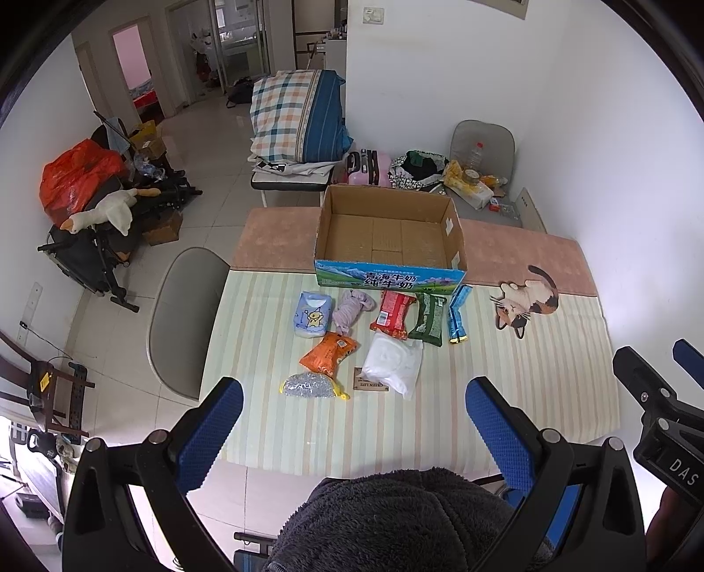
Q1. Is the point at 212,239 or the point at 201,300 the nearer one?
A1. Should be the point at 201,300.

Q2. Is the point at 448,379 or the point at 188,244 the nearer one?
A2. Should be the point at 448,379.

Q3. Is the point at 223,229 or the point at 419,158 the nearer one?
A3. Should be the point at 419,158.

